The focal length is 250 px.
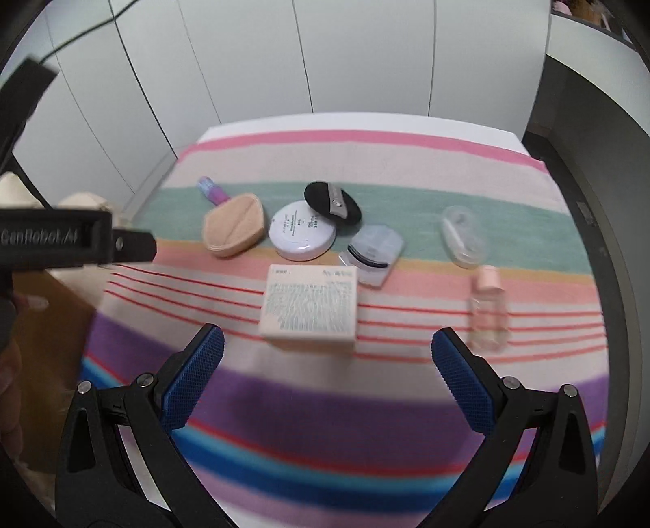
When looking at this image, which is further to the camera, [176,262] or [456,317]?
[176,262]

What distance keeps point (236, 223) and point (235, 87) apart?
96.8 cm

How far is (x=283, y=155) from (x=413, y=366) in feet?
0.878

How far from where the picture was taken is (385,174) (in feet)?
0.815

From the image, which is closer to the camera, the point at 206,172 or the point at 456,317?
the point at 456,317

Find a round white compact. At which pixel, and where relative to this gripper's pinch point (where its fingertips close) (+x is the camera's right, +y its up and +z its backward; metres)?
(303, 236), offset (-0.019, 0.053, -0.069)

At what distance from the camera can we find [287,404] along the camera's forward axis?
14.4cm

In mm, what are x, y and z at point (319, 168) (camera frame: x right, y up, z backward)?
(-7, 97, -265)

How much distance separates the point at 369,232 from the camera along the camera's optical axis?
0.193 m

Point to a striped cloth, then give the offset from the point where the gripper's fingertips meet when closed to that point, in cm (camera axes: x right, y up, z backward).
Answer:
(366, 163), offset (4.4, 14.1, -13.2)

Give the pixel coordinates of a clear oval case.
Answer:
(463, 236)

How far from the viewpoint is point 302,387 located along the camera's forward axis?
0.490 ft

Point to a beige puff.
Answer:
(234,230)

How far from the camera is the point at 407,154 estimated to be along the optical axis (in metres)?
0.264

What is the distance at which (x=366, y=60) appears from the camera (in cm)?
66.6

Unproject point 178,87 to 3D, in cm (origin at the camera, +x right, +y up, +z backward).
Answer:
(-69.4, 79.8, -82.4)

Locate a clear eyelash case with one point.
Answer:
(372, 254)

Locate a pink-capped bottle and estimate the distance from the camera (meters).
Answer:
(488,309), 0.159 meters

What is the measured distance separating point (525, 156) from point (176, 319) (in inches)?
18.44

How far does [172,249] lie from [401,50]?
0.887 m

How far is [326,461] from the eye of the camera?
12.0cm

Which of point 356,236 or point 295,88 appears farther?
point 295,88

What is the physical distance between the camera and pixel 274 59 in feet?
2.334
